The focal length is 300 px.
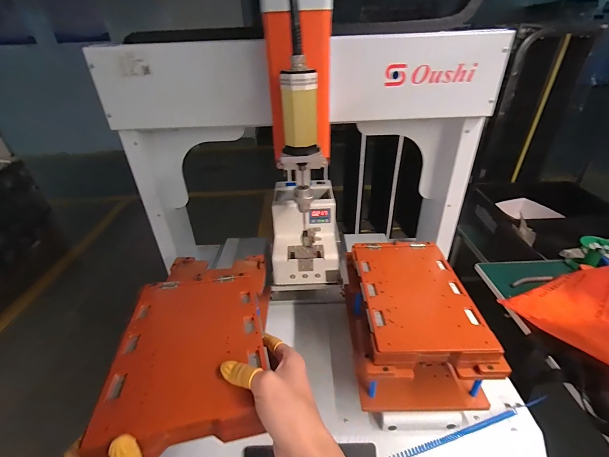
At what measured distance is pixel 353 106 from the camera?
54.4cm

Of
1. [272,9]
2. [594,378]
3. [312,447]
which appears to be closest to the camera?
[312,447]

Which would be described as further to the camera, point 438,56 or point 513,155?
point 513,155

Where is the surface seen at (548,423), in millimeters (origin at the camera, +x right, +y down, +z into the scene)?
(767, 613, 954)

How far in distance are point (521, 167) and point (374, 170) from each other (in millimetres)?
736

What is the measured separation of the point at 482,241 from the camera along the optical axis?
136.3 cm

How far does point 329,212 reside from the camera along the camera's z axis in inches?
24.50

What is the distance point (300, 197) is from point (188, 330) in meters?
0.266

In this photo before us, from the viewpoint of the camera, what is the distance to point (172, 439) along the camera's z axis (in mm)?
283

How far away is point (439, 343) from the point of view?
41.1 centimetres

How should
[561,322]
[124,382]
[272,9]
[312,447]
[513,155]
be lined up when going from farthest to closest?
[513,155], [561,322], [272,9], [124,382], [312,447]

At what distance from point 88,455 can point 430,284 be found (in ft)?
1.555

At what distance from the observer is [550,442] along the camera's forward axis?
0.937 meters

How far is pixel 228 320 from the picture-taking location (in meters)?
0.394

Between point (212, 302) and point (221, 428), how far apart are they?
17.6 centimetres

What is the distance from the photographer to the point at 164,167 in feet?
2.154

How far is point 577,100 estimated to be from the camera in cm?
145.7

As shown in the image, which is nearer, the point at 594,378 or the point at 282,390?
the point at 282,390

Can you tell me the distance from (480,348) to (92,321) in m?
1.711

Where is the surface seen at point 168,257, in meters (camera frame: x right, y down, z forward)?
(-0.337, 0.071, 0.754)

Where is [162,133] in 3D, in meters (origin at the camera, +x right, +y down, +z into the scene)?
(-0.287, -0.192, 0.615)

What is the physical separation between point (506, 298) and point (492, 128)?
0.986m
